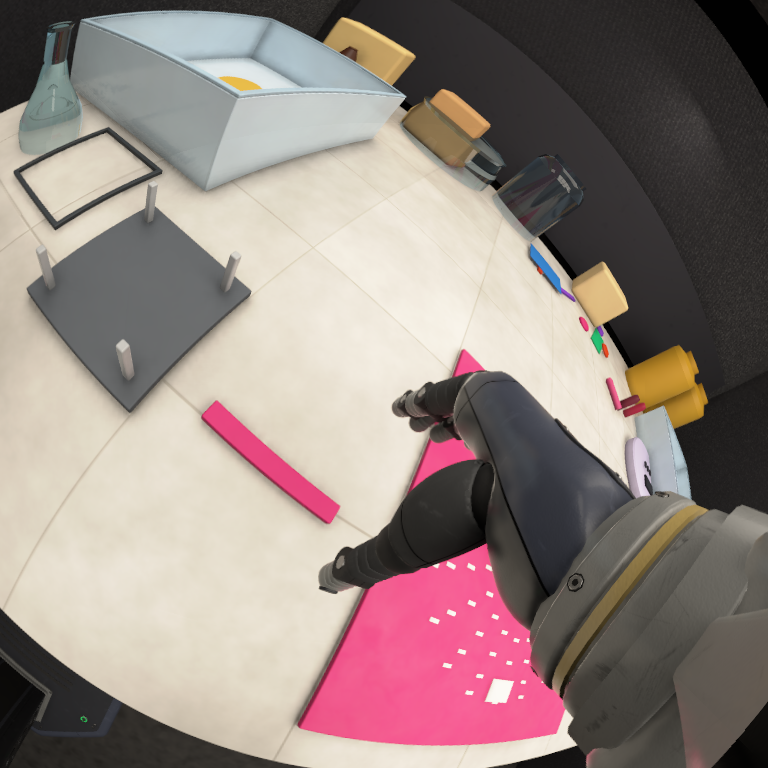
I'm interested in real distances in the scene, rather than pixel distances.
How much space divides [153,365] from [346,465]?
23.5cm

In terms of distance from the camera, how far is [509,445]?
92 millimetres

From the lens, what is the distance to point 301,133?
47.0 cm

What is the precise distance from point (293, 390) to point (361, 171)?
575 mm

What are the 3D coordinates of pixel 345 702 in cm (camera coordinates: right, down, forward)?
(-4.0, 33.4, 23.4)

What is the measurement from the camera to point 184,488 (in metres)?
0.26

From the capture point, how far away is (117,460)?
229mm

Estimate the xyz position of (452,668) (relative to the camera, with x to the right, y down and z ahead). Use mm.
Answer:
(89, 369, 314)

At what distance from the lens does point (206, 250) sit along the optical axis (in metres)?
0.36

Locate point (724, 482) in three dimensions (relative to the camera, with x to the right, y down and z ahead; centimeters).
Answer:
(213.8, 61.8, 123.3)

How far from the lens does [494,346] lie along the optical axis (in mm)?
663

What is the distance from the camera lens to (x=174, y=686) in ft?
0.55

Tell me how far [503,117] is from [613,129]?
1.850 feet

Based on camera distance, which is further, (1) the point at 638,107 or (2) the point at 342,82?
(1) the point at 638,107

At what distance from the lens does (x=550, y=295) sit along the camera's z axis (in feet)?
3.49

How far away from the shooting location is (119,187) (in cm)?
29.8

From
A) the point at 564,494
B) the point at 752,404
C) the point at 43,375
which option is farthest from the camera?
the point at 752,404

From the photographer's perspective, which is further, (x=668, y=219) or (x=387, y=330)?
(x=668, y=219)

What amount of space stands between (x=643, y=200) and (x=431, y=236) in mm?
1368

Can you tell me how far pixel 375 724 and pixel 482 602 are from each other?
0.22 metres

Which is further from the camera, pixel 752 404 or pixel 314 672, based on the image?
pixel 752 404

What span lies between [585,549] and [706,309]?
2349 millimetres

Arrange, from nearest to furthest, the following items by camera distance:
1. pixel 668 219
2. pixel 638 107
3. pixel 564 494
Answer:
1. pixel 564 494
2. pixel 638 107
3. pixel 668 219
